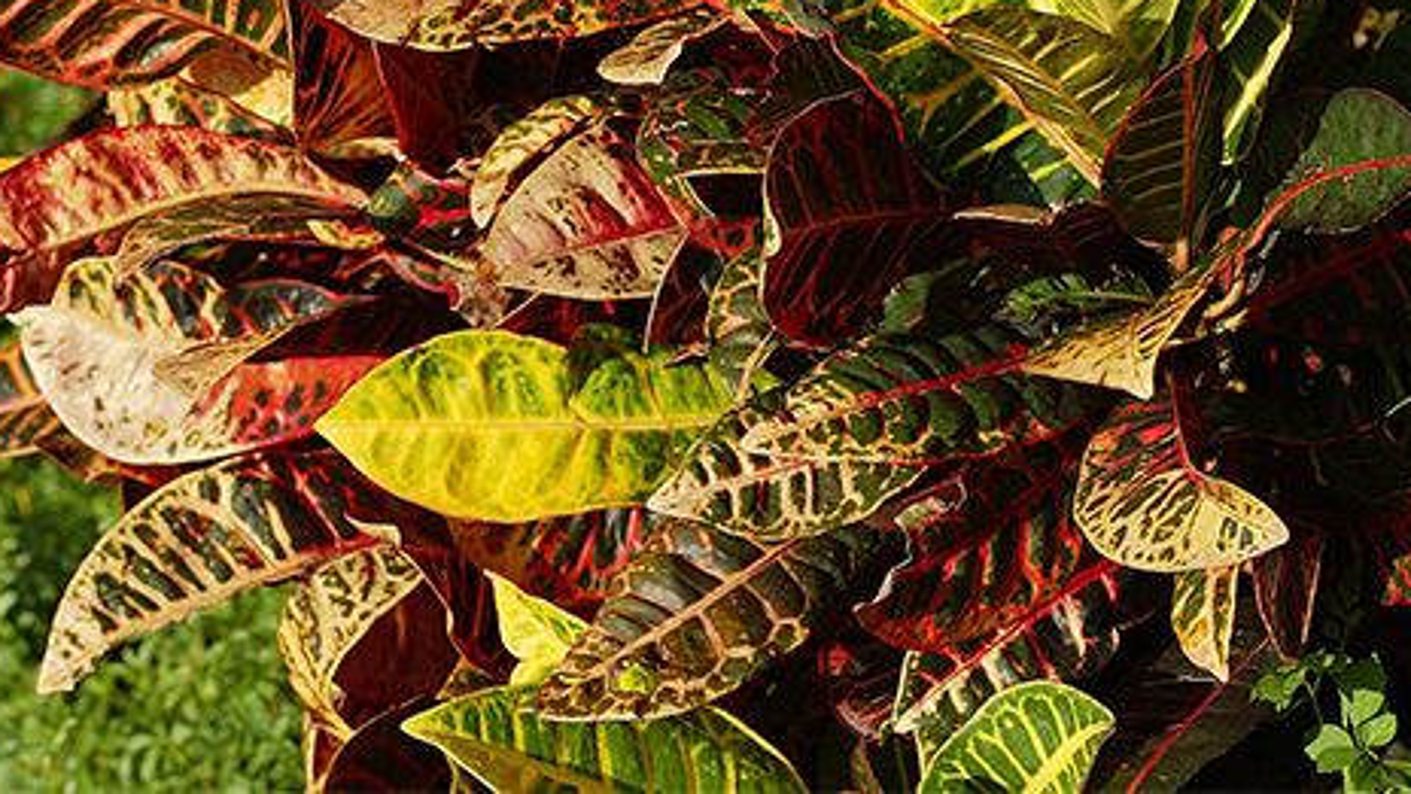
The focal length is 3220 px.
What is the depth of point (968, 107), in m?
1.31
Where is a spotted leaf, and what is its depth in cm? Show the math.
Position in the image: (202, 552)
Endpoints: (50, 634), (348, 473)
Apparent size = sqrt((348 - 50)^2 + (634 - 473)^2) = 339 px
Actual size: about 15.2 cm
Distance from the camera = focal length * actual size / apparent size = 3220 * 15.2 / 339 = 144.4 cm
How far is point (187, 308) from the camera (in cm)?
143.4
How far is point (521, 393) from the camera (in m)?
1.38
